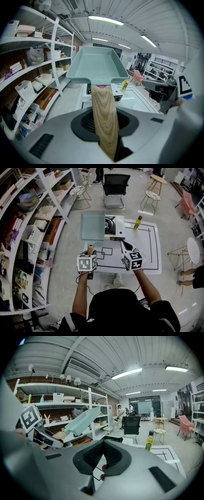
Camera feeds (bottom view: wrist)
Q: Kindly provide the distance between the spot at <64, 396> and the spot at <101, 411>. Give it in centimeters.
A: I'd say 181.3 centimeters.
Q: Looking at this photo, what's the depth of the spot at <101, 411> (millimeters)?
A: Around 2572 millimeters.
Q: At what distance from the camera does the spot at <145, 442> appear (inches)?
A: 50.1 inches.
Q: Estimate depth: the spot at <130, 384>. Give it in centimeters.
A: 269.5 centimeters, roughly.
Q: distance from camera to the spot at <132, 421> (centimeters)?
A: It's about 128.2 centimeters away.
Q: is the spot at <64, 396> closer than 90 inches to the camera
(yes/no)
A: Yes.
